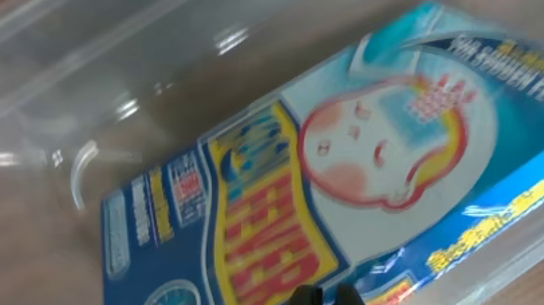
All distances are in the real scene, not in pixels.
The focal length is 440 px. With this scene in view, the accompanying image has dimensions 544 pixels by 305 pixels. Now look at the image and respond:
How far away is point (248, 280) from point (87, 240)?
11.8cm

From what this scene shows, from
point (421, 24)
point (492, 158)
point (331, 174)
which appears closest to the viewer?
point (492, 158)

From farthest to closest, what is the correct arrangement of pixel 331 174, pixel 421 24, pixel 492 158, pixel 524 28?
pixel 524 28
pixel 421 24
pixel 331 174
pixel 492 158

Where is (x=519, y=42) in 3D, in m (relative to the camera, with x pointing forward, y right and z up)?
(0.146, 0.088, 0.039)

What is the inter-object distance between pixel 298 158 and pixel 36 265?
0.14 m

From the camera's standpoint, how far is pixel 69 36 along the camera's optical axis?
21.9cm

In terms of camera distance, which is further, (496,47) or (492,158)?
(496,47)

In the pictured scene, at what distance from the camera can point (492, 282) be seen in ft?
0.69

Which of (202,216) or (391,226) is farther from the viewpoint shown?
(202,216)

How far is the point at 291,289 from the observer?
12.2cm

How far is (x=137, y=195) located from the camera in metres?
0.18

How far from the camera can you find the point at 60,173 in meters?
0.22

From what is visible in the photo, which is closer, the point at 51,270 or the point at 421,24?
the point at 421,24

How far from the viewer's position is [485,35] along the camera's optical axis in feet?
0.51

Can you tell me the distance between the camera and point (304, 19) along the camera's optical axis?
0.22m

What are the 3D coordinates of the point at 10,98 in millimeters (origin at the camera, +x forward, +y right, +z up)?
(219, -124, 26)

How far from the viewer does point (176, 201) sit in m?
0.17

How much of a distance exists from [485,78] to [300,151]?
0.226 ft

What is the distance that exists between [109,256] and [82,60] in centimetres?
10.4

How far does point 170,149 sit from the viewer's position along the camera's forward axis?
21.6 centimetres

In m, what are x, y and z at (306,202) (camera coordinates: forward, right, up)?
(0.140, 0.011, -0.016)

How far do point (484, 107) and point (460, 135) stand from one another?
1.3 cm

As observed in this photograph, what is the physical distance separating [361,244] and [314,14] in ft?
0.44
